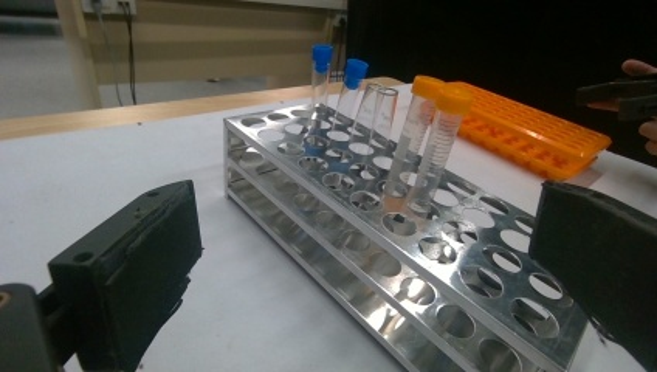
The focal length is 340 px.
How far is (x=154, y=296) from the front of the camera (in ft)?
0.227

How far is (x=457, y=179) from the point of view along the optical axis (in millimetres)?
234

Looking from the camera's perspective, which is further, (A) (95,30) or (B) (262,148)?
(A) (95,30)

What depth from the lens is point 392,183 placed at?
0.693 feet

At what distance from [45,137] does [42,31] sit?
3795 mm

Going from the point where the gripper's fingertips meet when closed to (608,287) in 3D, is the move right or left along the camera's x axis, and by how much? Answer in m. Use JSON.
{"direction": "right", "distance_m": 0.050}

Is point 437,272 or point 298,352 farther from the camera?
point 298,352

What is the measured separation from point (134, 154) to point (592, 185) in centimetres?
54.0

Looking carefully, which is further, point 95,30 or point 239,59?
point 239,59

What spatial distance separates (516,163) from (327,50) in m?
0.324

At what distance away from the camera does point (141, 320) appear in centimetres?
6.5

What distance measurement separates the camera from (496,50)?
3.860ft

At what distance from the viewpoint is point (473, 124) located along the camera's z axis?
491 millimetres

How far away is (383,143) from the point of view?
25.9 centimetres

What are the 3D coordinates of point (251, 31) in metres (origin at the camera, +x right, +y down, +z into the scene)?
(-0.365, -0.738, 1.600)

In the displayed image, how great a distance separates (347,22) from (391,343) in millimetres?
1592

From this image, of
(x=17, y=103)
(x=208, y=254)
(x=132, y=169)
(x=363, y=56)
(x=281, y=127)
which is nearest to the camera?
(x=208, y=254)

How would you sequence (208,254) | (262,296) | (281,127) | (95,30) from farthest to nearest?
(95,30), (281,127), (208,254), (262,296)

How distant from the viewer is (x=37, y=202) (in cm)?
24.9

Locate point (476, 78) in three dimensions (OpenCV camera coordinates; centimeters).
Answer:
(55.7, -40.6, 125.9)

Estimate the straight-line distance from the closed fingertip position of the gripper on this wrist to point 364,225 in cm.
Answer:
6.5

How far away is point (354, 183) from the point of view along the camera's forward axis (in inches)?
8.01

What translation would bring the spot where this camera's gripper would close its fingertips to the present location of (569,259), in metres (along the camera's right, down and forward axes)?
(0.049, 0.016, -0.030)

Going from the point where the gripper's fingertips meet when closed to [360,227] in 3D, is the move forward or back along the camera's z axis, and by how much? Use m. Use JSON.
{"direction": "forward", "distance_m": 0.064}

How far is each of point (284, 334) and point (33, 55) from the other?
331.0 cm

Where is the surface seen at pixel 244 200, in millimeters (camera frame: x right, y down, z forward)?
(-68, 12, 272)

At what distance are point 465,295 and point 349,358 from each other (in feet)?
0.254
